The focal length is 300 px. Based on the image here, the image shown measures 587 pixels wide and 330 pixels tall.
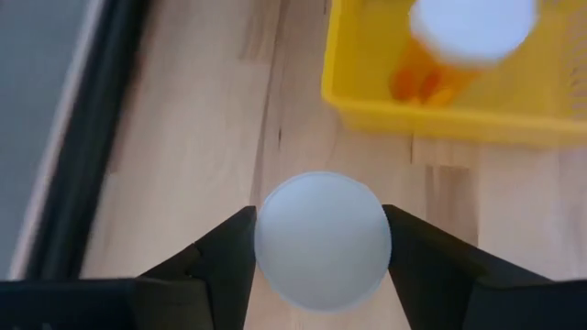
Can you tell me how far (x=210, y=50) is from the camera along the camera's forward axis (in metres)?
0.21

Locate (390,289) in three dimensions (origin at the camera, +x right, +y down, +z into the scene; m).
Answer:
(0.054, 0.069, 0.168)

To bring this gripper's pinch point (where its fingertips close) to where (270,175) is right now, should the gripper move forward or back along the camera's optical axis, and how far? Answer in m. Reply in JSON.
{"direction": "forward", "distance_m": 0.079}

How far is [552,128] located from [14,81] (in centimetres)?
33.3

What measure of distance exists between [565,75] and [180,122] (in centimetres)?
24.4

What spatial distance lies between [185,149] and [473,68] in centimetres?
16.8

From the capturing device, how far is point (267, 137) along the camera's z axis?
0.19 meters

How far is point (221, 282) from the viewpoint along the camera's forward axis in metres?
0.07

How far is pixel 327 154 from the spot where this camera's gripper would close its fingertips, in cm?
8.4

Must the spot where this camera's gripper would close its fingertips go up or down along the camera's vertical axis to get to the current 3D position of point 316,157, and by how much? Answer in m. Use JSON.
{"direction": "up", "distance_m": 0.026}

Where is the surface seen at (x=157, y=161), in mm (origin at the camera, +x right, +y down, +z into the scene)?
(-92, -4, 197)

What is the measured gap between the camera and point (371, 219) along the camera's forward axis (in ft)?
0.32

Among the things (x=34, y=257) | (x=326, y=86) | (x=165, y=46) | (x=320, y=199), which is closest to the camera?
(x=320, y=199)

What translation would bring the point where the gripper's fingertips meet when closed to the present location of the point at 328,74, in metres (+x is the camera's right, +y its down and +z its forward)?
(0.005, -0.061, 0.023)

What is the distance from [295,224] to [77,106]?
7.37 inches

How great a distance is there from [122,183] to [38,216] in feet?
0.17

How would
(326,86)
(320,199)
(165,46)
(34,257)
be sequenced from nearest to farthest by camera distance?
1. (320,199)
2. (326,86)
3. (34,257)
4. (165,46)

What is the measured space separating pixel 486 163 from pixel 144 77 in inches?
9.29

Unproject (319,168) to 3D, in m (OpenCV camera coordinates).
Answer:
(0.015, 0.000, 0.187)

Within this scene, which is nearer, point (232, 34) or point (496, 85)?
point (496, 85)

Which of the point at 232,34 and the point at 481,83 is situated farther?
the point at 232,34

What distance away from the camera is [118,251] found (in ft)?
0.61

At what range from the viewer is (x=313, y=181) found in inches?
4.13

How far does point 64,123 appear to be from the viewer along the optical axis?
0.651 ft

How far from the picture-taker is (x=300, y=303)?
0.10 meters

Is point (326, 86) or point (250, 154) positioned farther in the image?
point (250, 154)

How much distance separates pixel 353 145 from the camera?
188 mm
